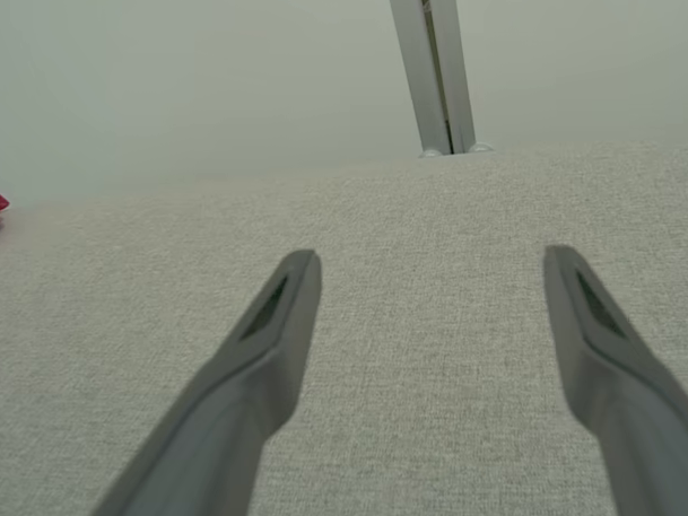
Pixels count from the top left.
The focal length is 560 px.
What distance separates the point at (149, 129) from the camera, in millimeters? Looks like 869 millimeters.
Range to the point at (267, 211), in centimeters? Maybe 41.8 centimeters.
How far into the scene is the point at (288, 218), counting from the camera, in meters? It's 0.399 meters away.
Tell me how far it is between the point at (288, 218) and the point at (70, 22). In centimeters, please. Around 60.6 centimeters.
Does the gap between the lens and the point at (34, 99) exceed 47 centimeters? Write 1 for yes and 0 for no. 1
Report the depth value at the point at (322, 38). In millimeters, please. 706 millimeters or so.
